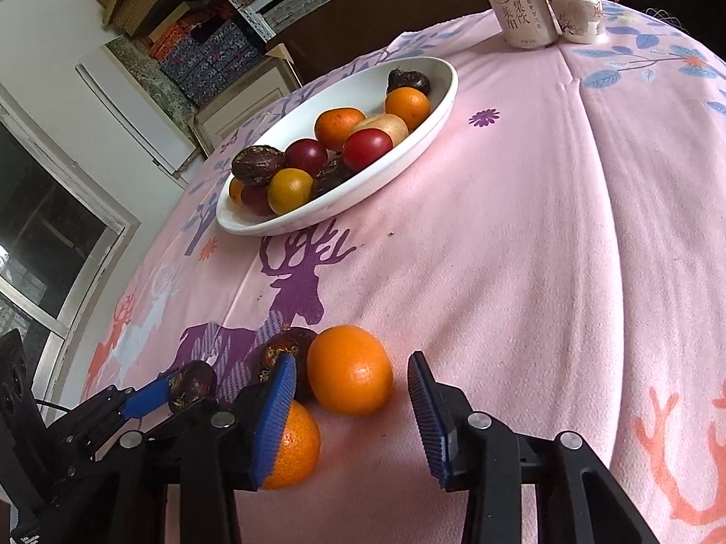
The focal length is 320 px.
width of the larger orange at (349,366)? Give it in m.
From the image, the width of the larger orange at (349,366) is estimated at 0.034 meters.
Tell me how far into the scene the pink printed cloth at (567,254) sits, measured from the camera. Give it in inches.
In this image, the depth of the pink printed cloth at (567,254) is roughly 4.7 inches.
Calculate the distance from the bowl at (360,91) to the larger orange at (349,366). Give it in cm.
In the real scene, the bowl at (360,91) and the larger orange at (349,366) are separated by 33.3 centimeters, point to point.
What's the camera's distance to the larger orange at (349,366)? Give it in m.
The larger orange at (349,366) lies at roughly 0.120 meters from the camera.
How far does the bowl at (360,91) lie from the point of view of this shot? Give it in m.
In camera coordinates, the bowl at (360,91) has a depth of 0.332 meters.
